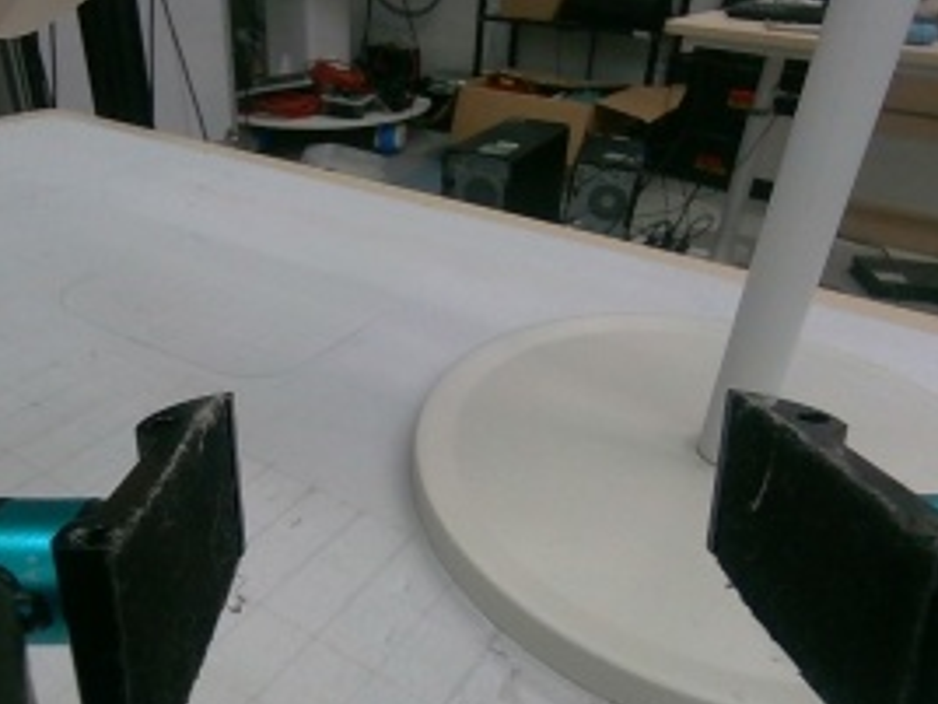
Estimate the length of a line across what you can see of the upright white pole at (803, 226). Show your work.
Actual span ≈ 1.9 cm
Edge pixels: (766, 214), (836, 238)
Apparent span = √((836 − 766)² + (238 − 214)²) = 74 px
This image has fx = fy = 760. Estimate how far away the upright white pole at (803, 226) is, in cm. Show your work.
Depth = focal length × actual span ÷ apparent span = 760 × 1.9 ÷ 74 = 19.5 cm
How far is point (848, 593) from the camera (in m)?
0.080
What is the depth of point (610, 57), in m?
2.849
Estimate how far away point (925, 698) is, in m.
0.072
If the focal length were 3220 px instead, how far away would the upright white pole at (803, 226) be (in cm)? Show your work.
Depth = focal length × actual span ÷ apparent span = 3220 × 1.9 ÷ 74 = 82.7 cm
